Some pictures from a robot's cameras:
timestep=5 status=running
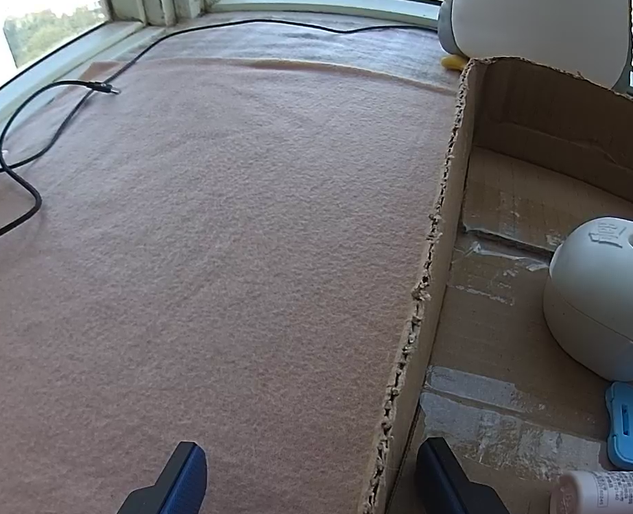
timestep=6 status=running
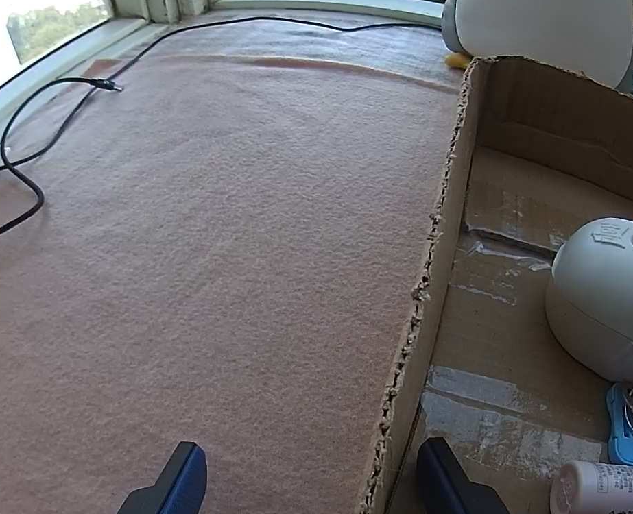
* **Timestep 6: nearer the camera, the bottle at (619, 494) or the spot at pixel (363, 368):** the bottle at (619, 494)
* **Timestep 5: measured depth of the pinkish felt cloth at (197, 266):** 18 cm
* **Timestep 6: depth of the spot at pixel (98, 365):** 15 cm
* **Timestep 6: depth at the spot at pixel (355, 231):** 19 cm
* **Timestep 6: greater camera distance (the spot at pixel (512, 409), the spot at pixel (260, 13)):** the spot at pixel (260, 13)
